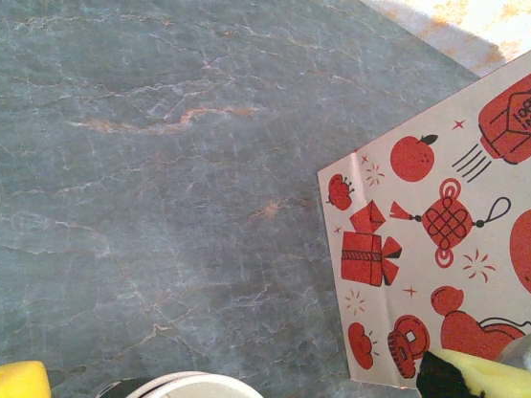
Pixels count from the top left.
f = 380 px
How far does the hand have to reach forward to get level with the red-printed bag @ <442, 239>? Round it. Tell me briefly.
=> 7 inches more.
distance left right from fingers to the red-printed bag @ <442, 239>? Round it. Tell me briefly.
=> Just about 6 inches right.
